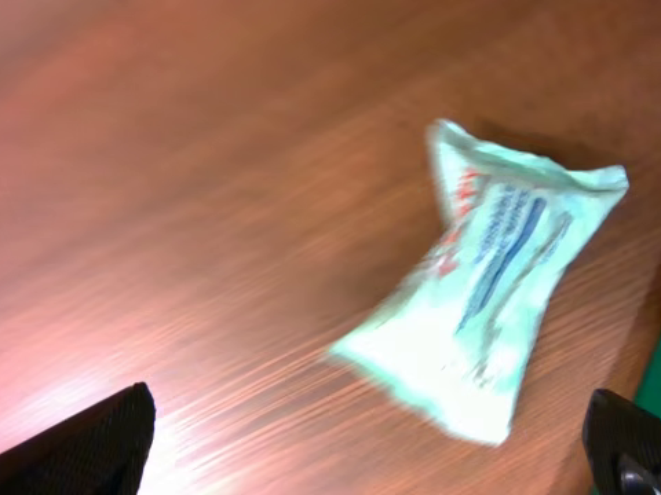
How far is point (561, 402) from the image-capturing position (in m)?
0.19

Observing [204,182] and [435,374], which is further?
[204,182]

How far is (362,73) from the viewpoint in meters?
0.22

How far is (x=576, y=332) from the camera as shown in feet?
0.63

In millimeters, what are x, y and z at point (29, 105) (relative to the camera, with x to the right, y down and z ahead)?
(-161, -77, 253)

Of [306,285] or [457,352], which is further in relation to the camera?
[306,285]

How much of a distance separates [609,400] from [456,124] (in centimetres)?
15.5

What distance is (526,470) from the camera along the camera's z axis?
0.19m

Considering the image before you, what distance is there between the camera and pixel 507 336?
0.579ft

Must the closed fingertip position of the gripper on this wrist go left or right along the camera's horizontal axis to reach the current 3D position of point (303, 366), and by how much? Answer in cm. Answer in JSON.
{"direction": "left", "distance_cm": 2.0}

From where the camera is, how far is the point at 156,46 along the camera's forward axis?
242mm

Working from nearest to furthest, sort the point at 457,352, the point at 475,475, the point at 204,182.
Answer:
the point at 457,352 → the point at 475,475 → the point at 204,182

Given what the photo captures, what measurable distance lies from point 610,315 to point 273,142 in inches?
7.06

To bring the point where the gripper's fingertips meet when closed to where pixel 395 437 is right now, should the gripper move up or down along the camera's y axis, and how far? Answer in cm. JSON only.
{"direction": "down", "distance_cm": 5.4}

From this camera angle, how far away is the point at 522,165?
178 mm

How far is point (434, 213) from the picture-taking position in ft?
0.69

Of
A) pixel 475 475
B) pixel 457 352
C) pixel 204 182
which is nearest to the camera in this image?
pixel 457 352

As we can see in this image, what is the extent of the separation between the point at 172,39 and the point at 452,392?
0.22m

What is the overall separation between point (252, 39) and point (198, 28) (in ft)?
0.10

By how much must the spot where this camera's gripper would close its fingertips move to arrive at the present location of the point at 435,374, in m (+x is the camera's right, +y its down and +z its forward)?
(0.034, 0.017, 0.082)

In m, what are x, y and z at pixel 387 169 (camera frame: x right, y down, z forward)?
(0.028, -0.038, 0.214)

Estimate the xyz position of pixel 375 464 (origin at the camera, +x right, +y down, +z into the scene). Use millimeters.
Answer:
(21, 101, 206)

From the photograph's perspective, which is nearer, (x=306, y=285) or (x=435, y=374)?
(x=435, y=374)

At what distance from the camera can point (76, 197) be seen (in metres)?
0.24

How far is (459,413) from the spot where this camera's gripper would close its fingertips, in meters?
0.10

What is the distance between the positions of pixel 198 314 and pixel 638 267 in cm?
20.9
